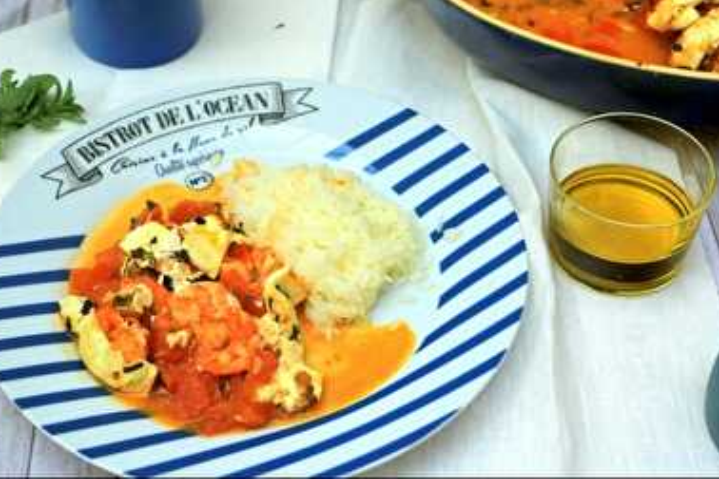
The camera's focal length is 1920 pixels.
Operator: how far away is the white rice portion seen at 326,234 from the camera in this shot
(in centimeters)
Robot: 90.3
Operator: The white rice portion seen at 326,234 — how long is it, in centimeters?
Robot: 9.4
